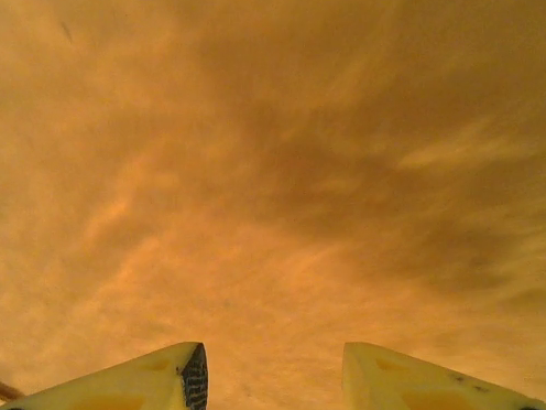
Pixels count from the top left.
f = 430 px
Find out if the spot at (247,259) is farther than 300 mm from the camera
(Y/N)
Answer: N
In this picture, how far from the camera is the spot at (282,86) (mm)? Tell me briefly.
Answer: Looks like 107 mm.
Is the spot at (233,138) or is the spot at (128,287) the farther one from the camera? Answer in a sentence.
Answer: That would be the spot at (128,287).
